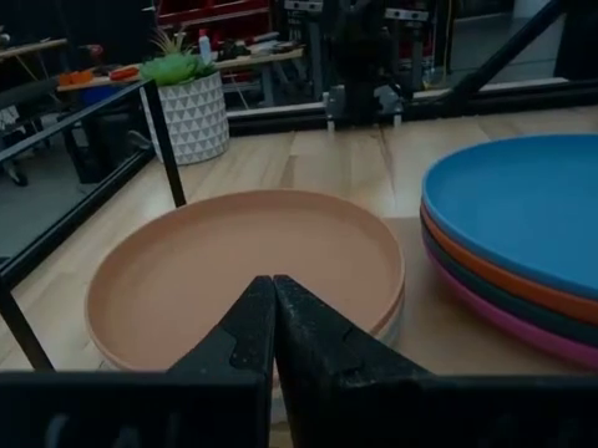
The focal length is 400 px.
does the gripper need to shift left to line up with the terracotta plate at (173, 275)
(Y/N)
Y.
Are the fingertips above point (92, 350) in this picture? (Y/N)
Y.
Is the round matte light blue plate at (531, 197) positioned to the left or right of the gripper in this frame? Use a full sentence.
To reach the round matte light blue plate at (531, 197), the hand has to go right.
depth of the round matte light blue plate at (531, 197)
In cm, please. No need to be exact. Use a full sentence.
Measured from the camera, the round matte light blue plate at (531, 197) is 29 cm away.
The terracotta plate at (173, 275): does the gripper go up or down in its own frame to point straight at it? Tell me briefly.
You'd move down.
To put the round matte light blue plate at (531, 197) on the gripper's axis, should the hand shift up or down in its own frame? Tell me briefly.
You'd move down.
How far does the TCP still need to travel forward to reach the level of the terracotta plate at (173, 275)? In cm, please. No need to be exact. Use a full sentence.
Along the tool axis, the terracotta plate at (173, 275) sits beyond the tool tip by 16 cm.
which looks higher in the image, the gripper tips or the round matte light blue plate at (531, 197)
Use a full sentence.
In the image, the round matte light blue plate at (531, 197) appears higher than the gripper tips.
